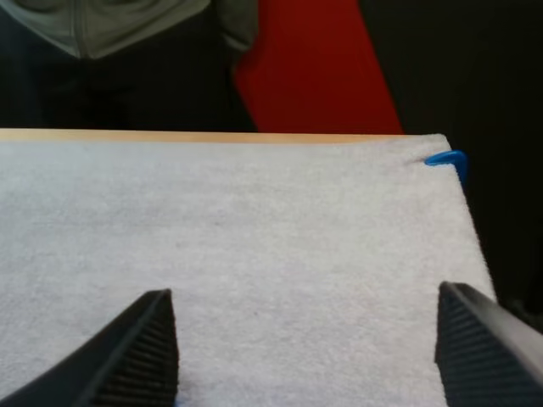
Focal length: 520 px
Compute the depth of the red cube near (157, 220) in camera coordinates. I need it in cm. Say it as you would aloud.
Not in frame.
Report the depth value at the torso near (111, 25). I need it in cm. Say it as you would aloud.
Eighty centimetres.
